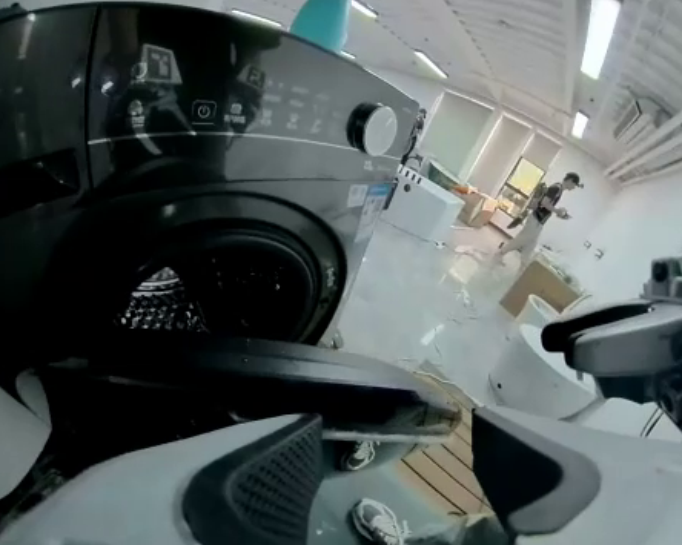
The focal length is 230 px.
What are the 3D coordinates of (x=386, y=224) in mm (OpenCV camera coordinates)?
(537, -590, 2792)

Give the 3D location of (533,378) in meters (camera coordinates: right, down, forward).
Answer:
(1.092, 0.608, 0.957)

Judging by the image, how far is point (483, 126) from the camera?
13.273ft

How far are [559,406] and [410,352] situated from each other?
1.02 m

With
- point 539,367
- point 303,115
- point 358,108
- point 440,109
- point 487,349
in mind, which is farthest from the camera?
point 440,109

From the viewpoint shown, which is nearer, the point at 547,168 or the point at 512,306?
the point at 512,306

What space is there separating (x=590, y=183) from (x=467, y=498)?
5.42 meters

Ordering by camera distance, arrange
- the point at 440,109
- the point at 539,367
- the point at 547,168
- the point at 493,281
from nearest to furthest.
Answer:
the point at 539,367
the point at 493,281
the point at 547,168
the point at 440,109

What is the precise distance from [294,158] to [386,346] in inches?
50.75

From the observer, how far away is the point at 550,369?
2.899 feet

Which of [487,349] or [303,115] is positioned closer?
[303,115]

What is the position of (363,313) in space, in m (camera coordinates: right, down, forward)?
(0.143, 0.275, 1.528)

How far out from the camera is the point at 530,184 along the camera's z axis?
3.78 meters

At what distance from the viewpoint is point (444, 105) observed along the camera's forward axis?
14.401 ft

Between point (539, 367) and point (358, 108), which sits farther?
point (539, 367)

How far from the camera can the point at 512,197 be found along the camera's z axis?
407.0cm

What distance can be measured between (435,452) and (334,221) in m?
0.97

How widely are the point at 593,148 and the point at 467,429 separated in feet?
17.33

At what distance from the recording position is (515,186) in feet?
13.12

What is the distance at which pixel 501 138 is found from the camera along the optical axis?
3.96 meters

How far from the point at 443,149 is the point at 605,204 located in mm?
3607

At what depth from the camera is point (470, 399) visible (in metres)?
1.06

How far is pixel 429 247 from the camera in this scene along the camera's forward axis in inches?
103.80
